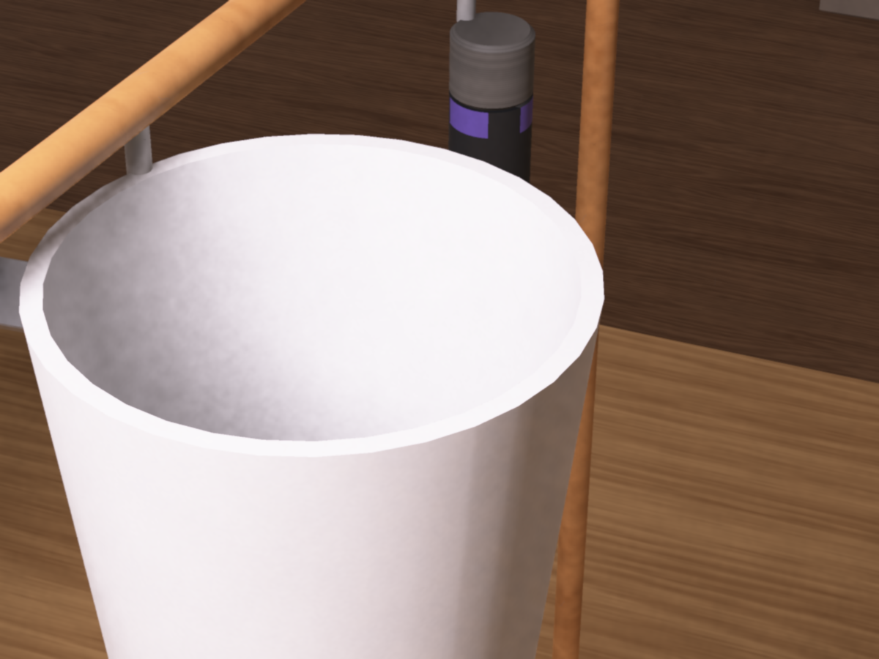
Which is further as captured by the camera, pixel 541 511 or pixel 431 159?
pixel 431 159

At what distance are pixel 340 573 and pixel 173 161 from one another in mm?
75

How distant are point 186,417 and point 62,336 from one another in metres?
0.040

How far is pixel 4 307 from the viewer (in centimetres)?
71.4

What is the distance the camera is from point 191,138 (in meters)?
2.672

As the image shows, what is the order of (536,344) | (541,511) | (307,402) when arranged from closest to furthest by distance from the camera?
(541,511)
(536,344)
(307,402)

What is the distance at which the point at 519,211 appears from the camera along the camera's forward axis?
30.5 centimetres

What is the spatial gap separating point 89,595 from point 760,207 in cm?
173.7

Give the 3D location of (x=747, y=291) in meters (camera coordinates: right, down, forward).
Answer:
(0.348, -0.043, 2.396)

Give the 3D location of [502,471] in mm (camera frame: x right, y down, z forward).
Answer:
(8, 18, 268)

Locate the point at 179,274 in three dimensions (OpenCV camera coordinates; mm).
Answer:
(-39, -8, 317)

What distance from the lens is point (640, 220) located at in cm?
251.9

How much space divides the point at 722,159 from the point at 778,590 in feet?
5.781

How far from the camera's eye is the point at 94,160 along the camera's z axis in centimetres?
29.1

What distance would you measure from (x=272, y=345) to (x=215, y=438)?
2.94 inches

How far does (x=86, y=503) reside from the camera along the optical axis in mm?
279

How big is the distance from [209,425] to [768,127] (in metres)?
2.437

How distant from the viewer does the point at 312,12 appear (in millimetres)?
2968

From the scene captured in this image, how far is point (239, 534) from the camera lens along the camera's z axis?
0.864 ft

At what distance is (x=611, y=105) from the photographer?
0.484 meters

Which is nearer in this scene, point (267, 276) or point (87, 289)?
point (87, 289)

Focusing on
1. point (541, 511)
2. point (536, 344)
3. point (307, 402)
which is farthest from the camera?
point (307, 402)
